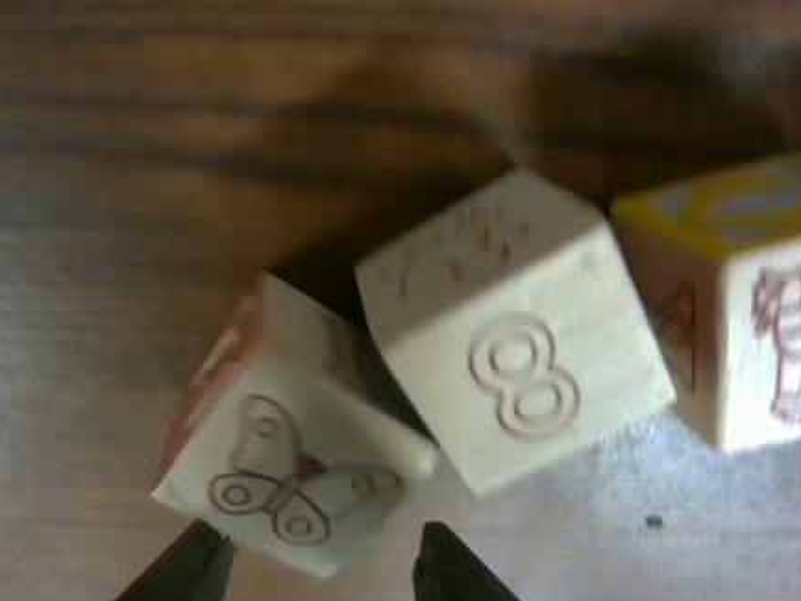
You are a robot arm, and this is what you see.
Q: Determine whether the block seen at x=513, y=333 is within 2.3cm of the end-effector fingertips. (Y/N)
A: N
